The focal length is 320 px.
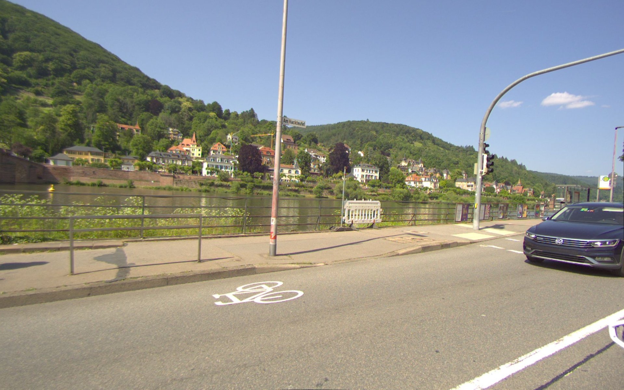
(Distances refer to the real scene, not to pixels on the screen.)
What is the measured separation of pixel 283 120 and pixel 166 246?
387cm

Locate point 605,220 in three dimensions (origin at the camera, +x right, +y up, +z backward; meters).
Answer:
(6.72, -0.52, -7.38)

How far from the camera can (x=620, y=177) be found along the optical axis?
159ft

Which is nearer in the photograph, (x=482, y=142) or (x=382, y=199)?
(x=382, y=199)

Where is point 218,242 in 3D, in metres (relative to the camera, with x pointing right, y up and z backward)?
(-2.44, -1.10, -8.15)

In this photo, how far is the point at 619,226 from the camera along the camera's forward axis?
697cm

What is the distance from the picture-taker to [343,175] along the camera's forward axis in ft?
37.7

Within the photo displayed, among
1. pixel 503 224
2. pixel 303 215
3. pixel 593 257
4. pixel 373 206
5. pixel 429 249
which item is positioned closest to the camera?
pixel 593 257

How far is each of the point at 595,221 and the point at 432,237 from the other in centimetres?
399

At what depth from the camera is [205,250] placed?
715cm

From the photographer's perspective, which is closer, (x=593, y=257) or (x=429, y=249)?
(x=593, y=257)

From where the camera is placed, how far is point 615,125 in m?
25.4

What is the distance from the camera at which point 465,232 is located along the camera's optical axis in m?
12.6

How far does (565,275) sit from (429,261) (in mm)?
2576

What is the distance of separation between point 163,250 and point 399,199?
9732 mm

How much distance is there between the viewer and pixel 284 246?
775cm

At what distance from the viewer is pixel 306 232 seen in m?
10.4

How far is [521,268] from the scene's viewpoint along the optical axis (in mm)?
6840

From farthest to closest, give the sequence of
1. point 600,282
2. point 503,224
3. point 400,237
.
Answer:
point 503,224 > point 400,237 > point 600,282

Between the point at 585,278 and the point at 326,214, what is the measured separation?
708cm

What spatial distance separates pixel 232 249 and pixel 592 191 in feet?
105

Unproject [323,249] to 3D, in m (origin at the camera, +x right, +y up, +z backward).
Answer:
(0.24, -1.27, -8.04)

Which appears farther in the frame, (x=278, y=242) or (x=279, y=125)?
(x=278, y=242)
